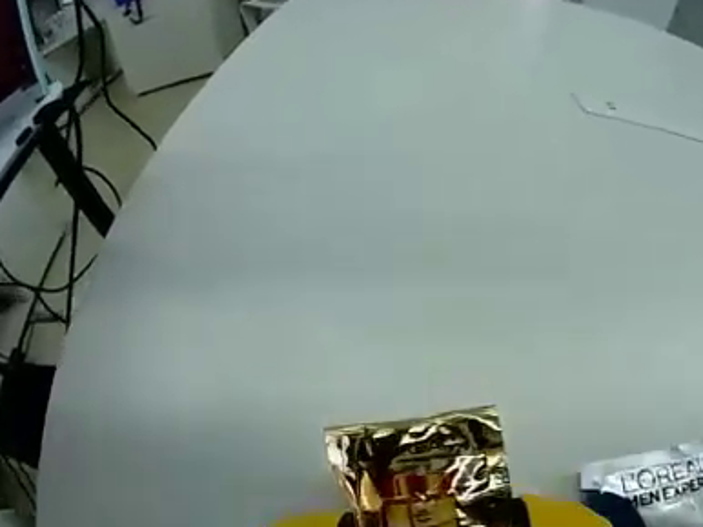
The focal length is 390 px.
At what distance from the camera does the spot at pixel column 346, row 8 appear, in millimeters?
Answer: Approximately 597 mm.
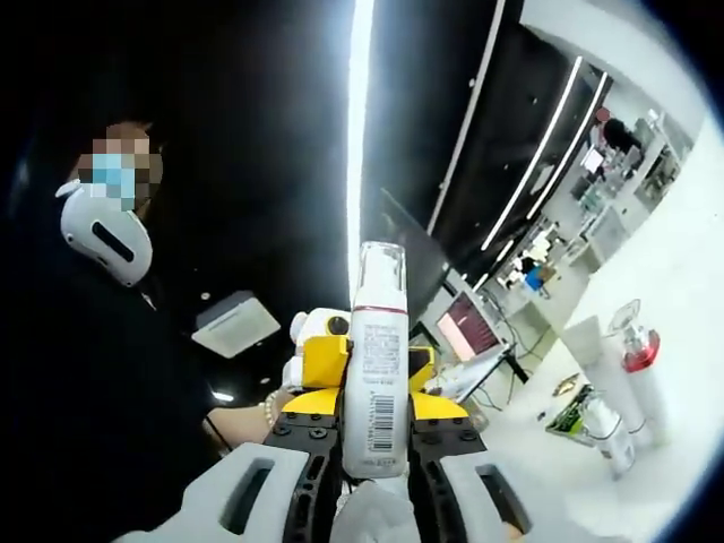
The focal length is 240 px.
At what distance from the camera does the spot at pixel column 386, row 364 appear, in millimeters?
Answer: Approximately 101 mm.
